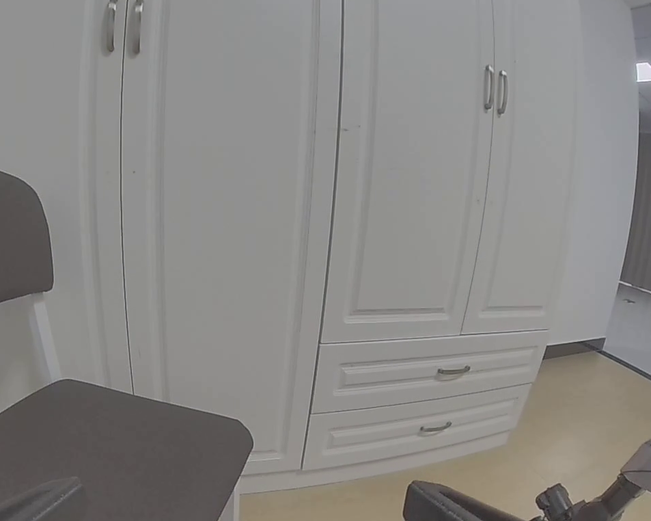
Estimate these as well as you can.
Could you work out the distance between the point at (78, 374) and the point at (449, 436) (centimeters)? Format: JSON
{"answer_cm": 103.0}
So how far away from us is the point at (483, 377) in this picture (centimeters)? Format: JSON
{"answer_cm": 98.4}
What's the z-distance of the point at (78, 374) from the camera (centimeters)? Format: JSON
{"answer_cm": 57.3}
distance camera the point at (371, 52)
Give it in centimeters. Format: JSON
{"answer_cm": 68.3}
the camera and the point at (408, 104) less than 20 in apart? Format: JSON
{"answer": false}
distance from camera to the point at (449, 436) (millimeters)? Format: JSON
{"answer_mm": 994}
